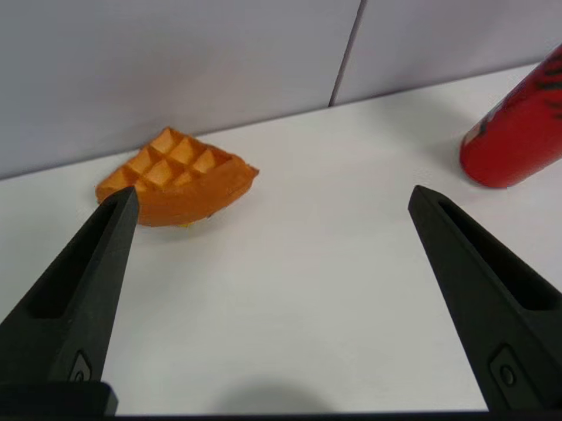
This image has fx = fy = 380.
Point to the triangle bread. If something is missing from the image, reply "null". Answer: (180,178)
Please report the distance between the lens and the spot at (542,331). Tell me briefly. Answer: The depth is 7.4 cm.
